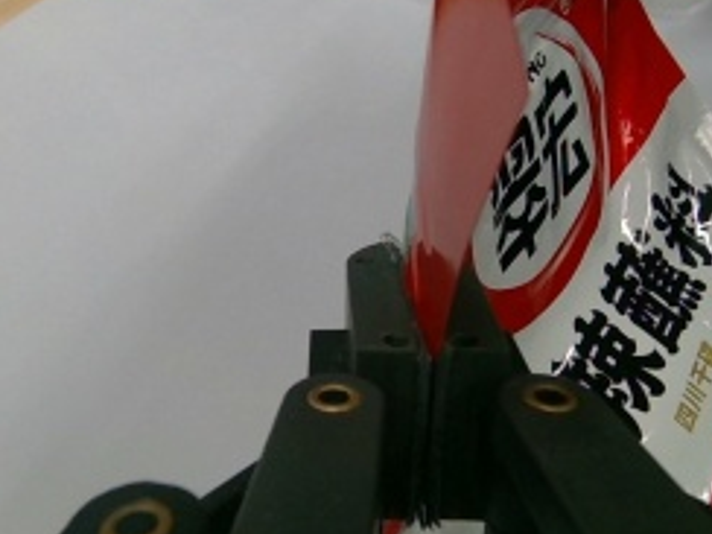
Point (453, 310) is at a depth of 4 inches.
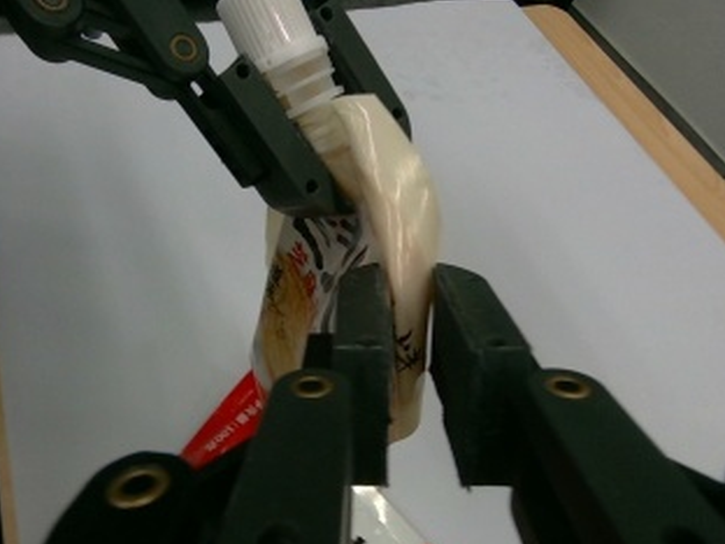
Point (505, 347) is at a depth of 3 inches.
